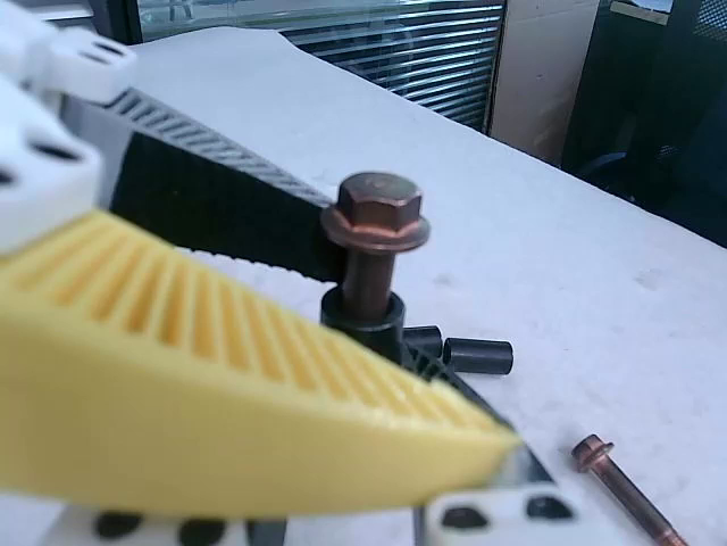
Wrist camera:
I'm trying to tell which is farther from the camera, the black sleeve near (x=364, y=324) or the point at (x=658, y=151). Answer: the point at (x=658, y=151)
Say the depth of the point at (x=442, y=157). Use mm. Answer: around 501 millimetres
For this image, determine the depth of the point at (x=695, y=437). Use mm. Answer: around 268 millimetres
Can you measure the black sleeve near (x=364, y=324) to the point at (x=504, y=413)? Use mm. Answer: around 185 millimetres
In the actual world, the point at (x=499, y=31) is how far from the point at (x=695, y=437)? Use mm. Answer: around 1050 millimetres
i need the depth for the point at (x=418, y=279)
Use mm. Answer: around 343 millimetres
